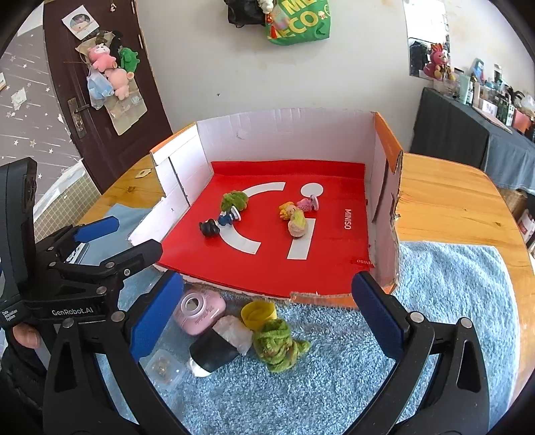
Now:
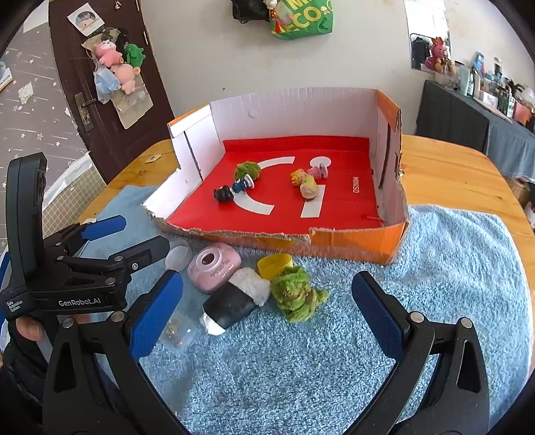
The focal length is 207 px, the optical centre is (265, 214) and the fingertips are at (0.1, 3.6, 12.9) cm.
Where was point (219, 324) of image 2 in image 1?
[205, 368]
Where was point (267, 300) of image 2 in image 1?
[249, 350]
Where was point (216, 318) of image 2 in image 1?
[202, 363]
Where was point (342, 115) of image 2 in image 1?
[337, 139]
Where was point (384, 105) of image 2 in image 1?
[383, 134]
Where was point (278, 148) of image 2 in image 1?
[267, 172]
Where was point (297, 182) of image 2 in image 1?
[285, 216]
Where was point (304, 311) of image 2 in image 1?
[284, 365]
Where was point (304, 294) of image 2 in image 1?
[285, 348]
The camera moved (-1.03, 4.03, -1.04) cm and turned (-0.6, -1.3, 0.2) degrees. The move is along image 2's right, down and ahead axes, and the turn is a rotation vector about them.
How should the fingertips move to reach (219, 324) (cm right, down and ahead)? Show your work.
In image 1: (205, 368)
Lens distortion: too large to triangulate
Estimated depth ≈ 14.2 cm
Right of the camera ≈ -3.6 cm
Down from the camera ≈ 8.6 cm
From the fingertips = (right, down, depth) - fingertips = (-3.6, 8.6, 14.2) - (0.1, 3.6, 12.9) = (-3.7, 5.0, 1.3) cm
Between the fingers? no
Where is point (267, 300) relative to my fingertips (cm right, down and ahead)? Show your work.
In image 1: (249, 350)
Lens distortion: too large to triangulate
Estimated depth ≈ 16.3 cm
Right of the camera ≈ 0.2 cm
Down from the camera ≈ 7.3 cm
From the fingertips = (right, down, depth) - fingertips = (0.2, 7.3, 16.3) - (0.1, 3.6, 12.9) = (0.1, 3.7, 3.4) cm
Between the fingers? no
